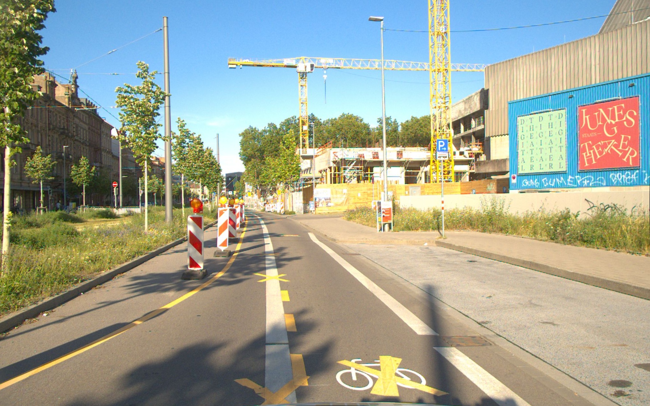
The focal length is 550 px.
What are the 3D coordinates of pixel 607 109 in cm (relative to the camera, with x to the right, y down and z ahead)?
(1846, -575, 3638)

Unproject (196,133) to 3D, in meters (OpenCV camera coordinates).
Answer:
(-8.09, -3.83, 33.04)

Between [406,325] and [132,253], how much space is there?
8.85 meters

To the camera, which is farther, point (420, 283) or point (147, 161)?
point (147, 161)

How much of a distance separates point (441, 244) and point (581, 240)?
440cm

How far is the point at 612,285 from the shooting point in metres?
8.91

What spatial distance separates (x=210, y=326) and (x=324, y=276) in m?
4.68

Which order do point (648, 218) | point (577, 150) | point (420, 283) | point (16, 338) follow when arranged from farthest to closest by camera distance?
point (577, 150) → point (648, 218) → point (420, 283) → point (16, 338)

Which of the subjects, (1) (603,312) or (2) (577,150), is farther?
(2) (577,150)

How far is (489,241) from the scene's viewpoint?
52.2 ft

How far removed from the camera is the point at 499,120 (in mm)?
69756

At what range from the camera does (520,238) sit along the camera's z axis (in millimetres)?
16517

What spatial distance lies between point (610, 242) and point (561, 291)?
5.25 meters

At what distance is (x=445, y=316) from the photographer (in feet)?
24.3

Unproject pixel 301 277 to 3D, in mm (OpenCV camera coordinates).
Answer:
(-565, 1478, 10844)

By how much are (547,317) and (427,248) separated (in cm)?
956

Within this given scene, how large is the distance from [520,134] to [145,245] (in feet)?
113

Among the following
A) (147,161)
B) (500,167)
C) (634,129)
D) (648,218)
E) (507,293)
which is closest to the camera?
(507,293)

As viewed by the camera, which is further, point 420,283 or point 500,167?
point 500,167

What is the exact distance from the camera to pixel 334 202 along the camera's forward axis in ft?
178

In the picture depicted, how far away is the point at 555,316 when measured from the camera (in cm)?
713

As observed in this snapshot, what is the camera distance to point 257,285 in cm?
981

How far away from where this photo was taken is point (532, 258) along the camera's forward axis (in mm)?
11745
